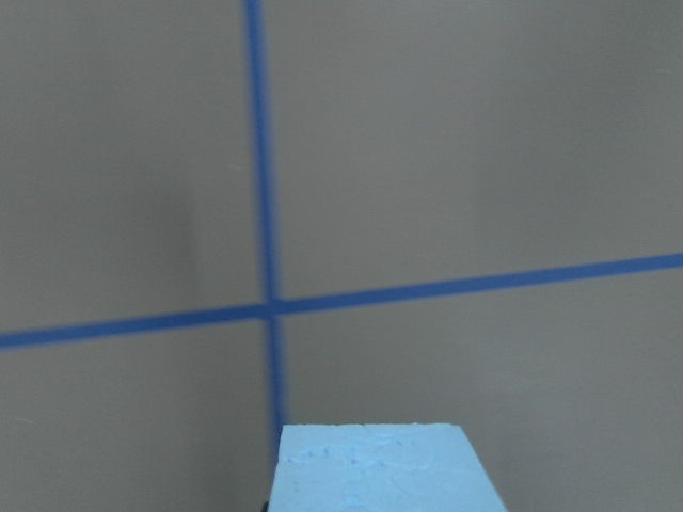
**Would you say the surface at (583, 165) lies more than 20 centimetres from where the camera is? Write 1 for yes and 0 for no.**
1

**How far into the scene is the surface at (129, 287), counting from the camera in centimetres?**
roughly 29.2 centimetres

**Am I right that the surface at (29, 315) is closer to the camera than the surface at (478, 405), or not? Write 1 for yes and 0 for no.**
1

**How far away from the viewer does the surface at (102, 432) sit in centimetres?**
roughly 30.0 centimetres

